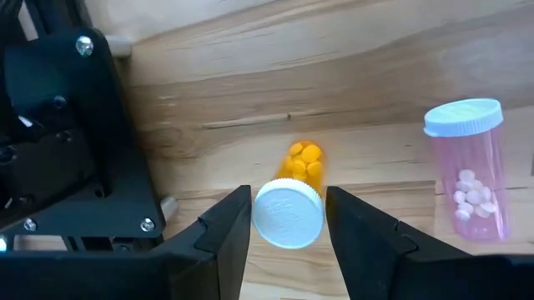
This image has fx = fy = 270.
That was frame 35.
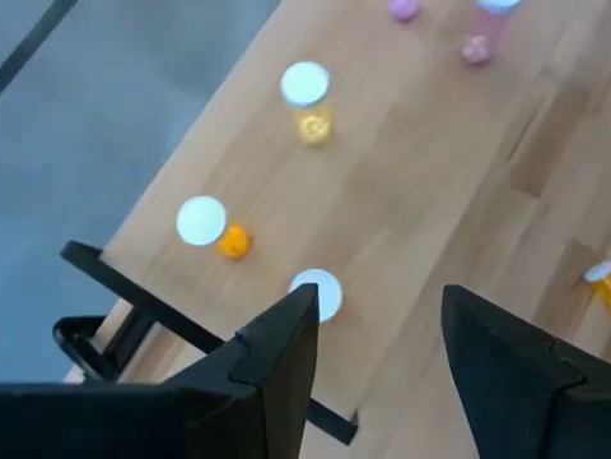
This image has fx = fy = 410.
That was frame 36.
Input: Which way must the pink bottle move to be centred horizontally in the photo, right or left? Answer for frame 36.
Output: left
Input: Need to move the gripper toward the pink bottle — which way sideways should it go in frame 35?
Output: right
